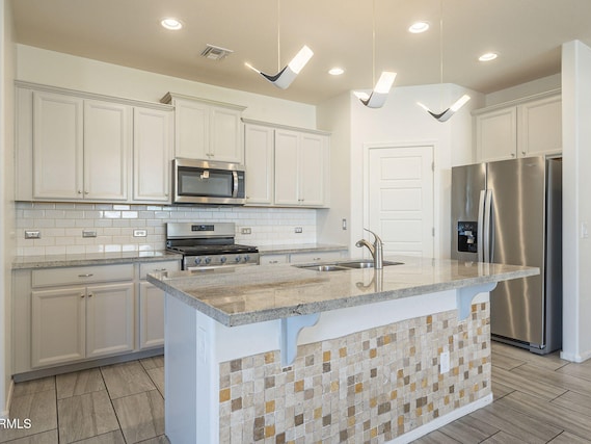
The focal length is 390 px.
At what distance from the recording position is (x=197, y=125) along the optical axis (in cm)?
376

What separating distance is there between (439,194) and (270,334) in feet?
10.6

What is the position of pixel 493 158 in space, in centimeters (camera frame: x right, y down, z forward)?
(213, -68, 425)

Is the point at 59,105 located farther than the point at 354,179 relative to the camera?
No

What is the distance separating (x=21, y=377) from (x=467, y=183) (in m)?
4.17

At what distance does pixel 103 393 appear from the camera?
2.66m

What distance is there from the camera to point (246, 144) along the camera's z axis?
13.6 ft

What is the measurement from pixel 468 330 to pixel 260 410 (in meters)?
1.46

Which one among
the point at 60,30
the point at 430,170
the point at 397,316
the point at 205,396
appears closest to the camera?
the point at 205,396

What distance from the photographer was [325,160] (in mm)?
4749

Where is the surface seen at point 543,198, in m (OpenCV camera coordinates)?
(2.11, -0.20, 3.37)

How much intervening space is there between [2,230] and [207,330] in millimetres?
1564

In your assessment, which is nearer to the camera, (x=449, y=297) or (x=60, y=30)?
(x=449, y=297)

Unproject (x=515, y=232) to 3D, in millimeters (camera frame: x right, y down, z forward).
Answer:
(1976, 93, 3555)

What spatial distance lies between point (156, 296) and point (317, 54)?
2.55 meters

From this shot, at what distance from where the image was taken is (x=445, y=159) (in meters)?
4.25

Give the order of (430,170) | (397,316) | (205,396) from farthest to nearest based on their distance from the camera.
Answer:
(430,170), (397,316), (205,396)

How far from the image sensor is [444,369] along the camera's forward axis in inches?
89.3

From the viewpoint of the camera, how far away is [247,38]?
10.5ft

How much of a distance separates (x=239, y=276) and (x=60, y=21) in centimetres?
247

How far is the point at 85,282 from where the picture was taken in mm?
2999

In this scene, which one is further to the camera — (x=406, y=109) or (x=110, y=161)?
(x=406, y=109)

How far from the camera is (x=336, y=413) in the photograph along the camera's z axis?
5.95 ft
